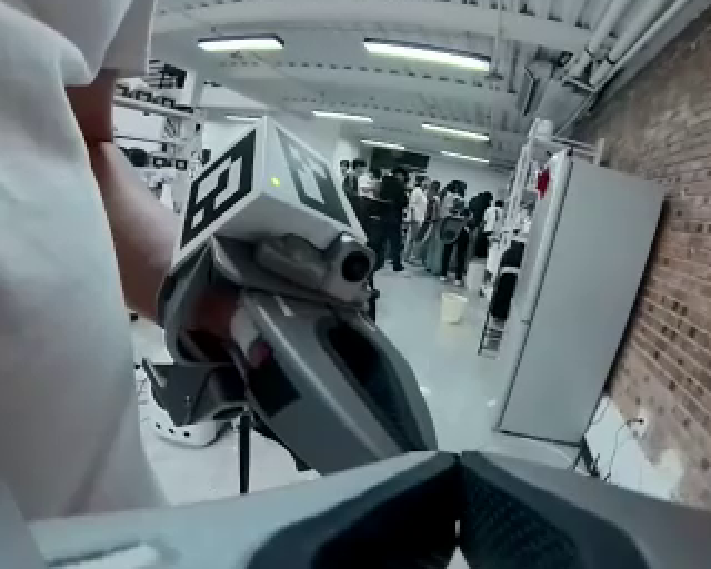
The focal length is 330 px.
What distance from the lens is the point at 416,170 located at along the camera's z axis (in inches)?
174.49

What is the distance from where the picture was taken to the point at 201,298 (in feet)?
0.51

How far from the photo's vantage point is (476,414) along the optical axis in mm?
1819

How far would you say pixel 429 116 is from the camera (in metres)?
4.18

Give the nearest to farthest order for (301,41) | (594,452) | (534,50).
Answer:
(594,452) < (534,50) < (301,41)

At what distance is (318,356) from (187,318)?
0.221 feet

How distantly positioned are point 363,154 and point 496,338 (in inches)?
126.92

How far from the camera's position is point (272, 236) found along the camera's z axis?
0.15 m

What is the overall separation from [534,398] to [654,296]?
81.4cm

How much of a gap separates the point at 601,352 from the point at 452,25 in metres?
2.84

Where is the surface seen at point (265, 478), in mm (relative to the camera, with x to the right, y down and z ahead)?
(-387, 755, 1276)

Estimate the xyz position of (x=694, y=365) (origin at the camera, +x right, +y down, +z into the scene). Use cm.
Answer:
(117.4, 30.8, 79.1)

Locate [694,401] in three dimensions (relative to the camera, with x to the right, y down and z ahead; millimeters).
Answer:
(1124, 426, 743)

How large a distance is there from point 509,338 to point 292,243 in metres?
1.81

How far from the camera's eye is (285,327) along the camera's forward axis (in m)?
0.14

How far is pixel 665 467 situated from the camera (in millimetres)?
796

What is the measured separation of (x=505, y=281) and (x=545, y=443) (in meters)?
1.34

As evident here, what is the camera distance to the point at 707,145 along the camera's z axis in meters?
0.86

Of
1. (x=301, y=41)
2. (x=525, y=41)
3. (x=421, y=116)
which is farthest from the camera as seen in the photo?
(x=421, y=116)

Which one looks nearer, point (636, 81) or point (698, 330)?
point (698, 330)

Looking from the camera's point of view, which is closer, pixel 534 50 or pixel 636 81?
pixel 636 81

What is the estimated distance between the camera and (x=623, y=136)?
1.86 metres

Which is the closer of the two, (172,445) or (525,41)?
(172,445)
